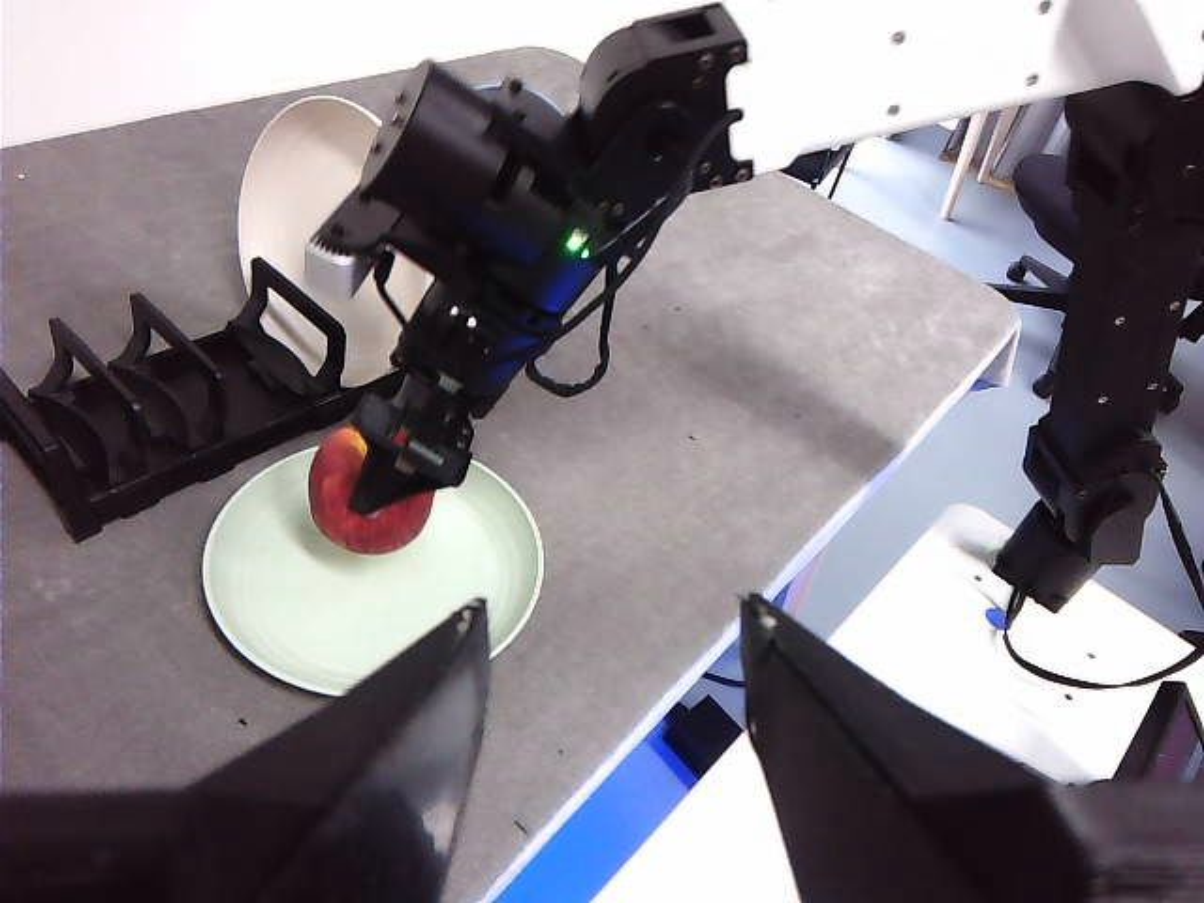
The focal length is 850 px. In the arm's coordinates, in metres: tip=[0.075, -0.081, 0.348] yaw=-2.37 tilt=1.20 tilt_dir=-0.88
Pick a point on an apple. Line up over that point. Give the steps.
Apple: at (377, 533)
Where the gripper would land: below the picture
Gap right in the picture ≈ -0.083 m
Gap up in the picture ≈ 0.253 m
Picture right, in the arm's axes = (cos(yaw), sin(yaw)) = (cos(-2.37), sin(-2.37)) = (-0.717, -0.697)
Picture up, in the arm's axes = (-sin(yaw), cos(yaw)) = (0.697, -0.717)
Move = gap right × picture right + gap up × picture up = -0.083 × (-0.717, -0.697) + 0.253 × (0.697, -0.717) = (0.236, -0.124) m
Goal = tip + move = (0.075, -0.081) + (0.236, -0.124) = (0.311, -0.205) m
Length of the move = √(0.236² + (-0.124)²) = 0.267 m
Lined up before moving (within 0.02 m)? 0.267 ≥ 0.02, so no
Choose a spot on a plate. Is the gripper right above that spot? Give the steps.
Plate: at (283, 601)
Where the gripper would land: below the picture
Gap right in the picture ≈ -0.134 m
Gap up in the picture ≈ 0.238 m
Picture right, in the arm's axes = (cos(yaw), sin(yaw)) = (cos(-2.37), sin(-2.37)) = (-0.717, -0.697)
Picture up, in the arm's axes = (-sin(yaw), cos(yaw)) = (0.697, -0.717)
Move = gap right × picture right + gap up × picture up = -0.134 × (-0.717, -0.697) + 0.238 × (0.697, -0.717) = (0.262, -0.077) m
Goal = tip + move = (0.075, -0.081) + (0.262, -0.077) = (0.337, -0.158) m
Length of the move = √(0.262² + (-0.077)²) = 0.273 m
Lined up (within 0.02 m)? 0.273 ≥ 0.02, so no
